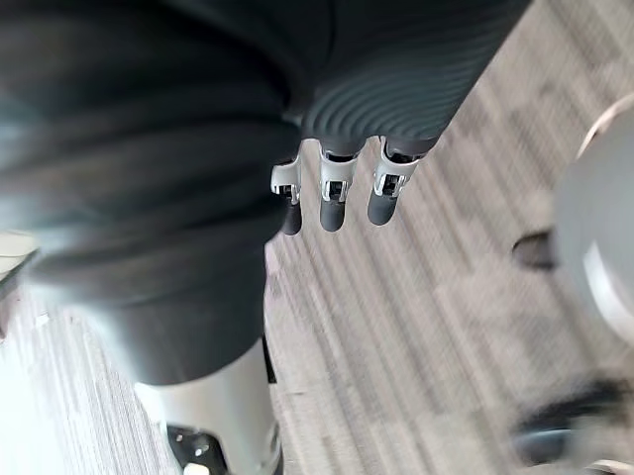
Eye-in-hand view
**Question:** Is the gap between the camera and the point at x=371, y=76 smaller than 40 mm?
**Answer:** No

**Question:** Is the distance from the camera to the point at x=506, y=64 greater than the distance to the point at x=53, y=345?
**Answer:** No

**Question:** Let me know the depth of the point at x=74, y=389.
**Answer:** 1299 mm

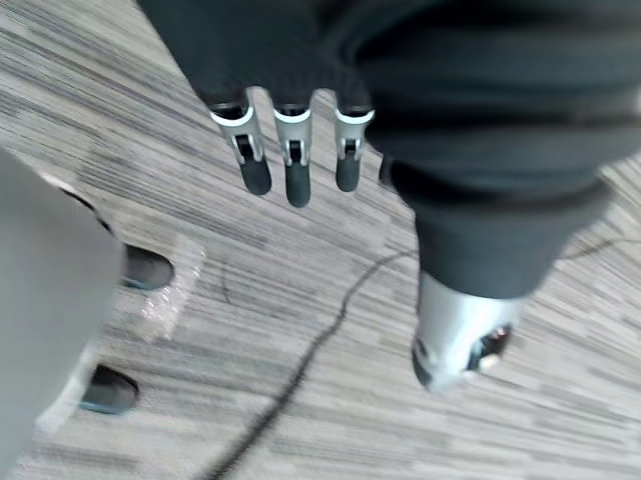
**Question:** Is the gap between the camera and the point at x=102, y=368 smaller than 1000 mm?
**Answer:** Yes

**Question:** Is the distance from the camera to the point at x=607, y=462 greater than the distance to the point at x=555, y=253?
**Answer:** Yes

**Question:** Let me know the depth of the point at x=574, y=55.
**Answer:** 42 mm

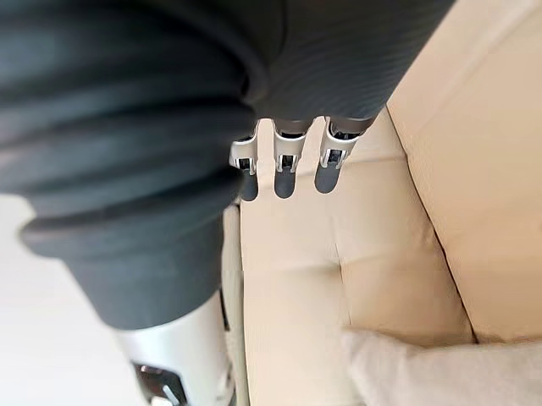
**Question:** Is the gap between the camera and the point at x=208, y=320 smaller than 30 mm?
**Answer:** No

**Question:** Let me know the depth of the point at x=431, y=232.
**Answer:** 441 mm

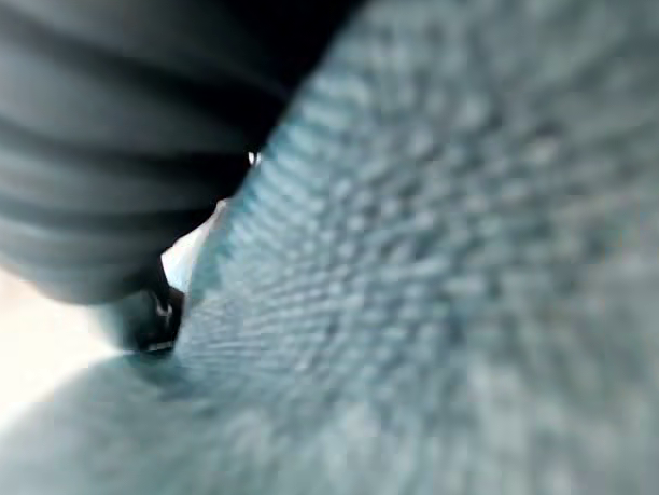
**Question:** Is the gap between the camera and the point at x=125, y=3 smaller than 30 mm?
**Answer:** No

**Question:** Let me know the depth of the point at x=1, y=100.
**Answer:** 82 mm

